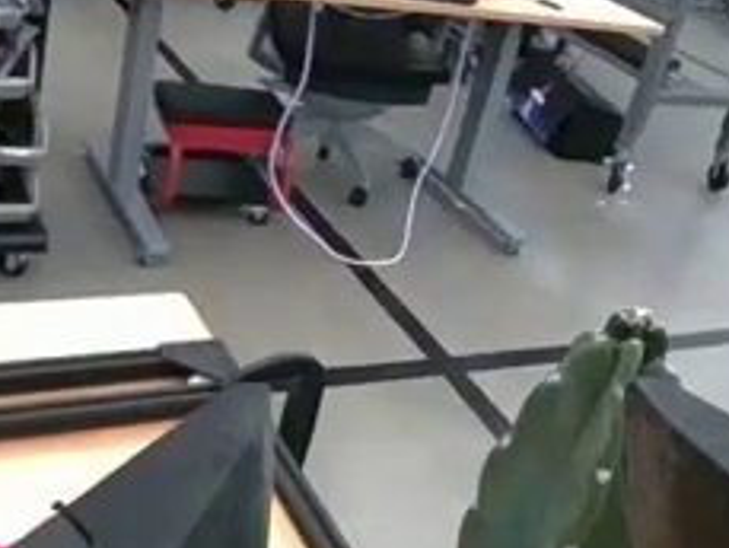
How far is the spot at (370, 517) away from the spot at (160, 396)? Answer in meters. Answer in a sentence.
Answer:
The actual distance between the spot at (370, 517) and the spot at (160, 396) is close to 1.25 meters.
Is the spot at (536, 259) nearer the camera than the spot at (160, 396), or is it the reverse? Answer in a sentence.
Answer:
Of the spot at (536, 259) and the spot at (160, 396), the shallower in depth is the spot at (160, 396).
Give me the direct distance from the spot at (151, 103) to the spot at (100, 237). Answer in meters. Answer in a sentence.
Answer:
The estimated distance from the spot at (100, 237) to the spot at (151, 103) is 0.42 meters.
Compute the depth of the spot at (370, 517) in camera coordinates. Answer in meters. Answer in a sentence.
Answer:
From where the picture was taken, the spot at (370, 517) is about 2.02 meters away.
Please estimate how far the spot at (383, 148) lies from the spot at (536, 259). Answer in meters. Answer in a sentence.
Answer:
Going straight from the spot at (383, 148) to the spot at (536, 259) covers 0.73 meters.
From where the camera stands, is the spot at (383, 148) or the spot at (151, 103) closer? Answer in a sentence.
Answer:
The spot at (383, 148) and the spot at (151, 103) differ in depth, and the closer of them is the spot at (151, 103).
